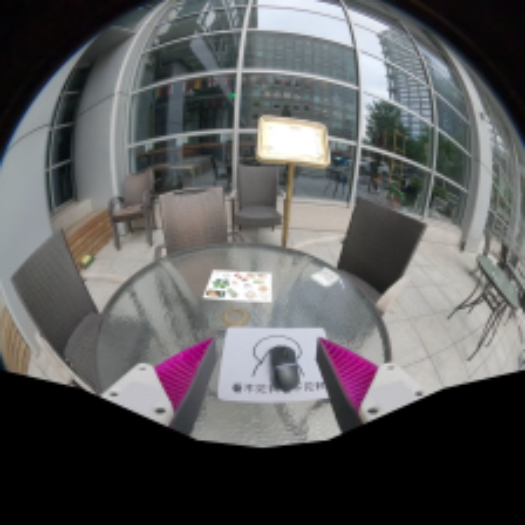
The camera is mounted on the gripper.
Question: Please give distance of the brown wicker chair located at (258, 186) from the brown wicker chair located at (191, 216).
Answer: They're about 130.8 cm apart.

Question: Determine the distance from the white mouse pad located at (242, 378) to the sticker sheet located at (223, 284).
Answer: That's roughly 34.8 cm.

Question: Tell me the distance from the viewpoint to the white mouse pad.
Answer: 40.3 cm, roughly.

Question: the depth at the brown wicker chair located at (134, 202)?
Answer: Estimated at 250.4 cm.

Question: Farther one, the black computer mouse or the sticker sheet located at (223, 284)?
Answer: Farther: the sticker sheet

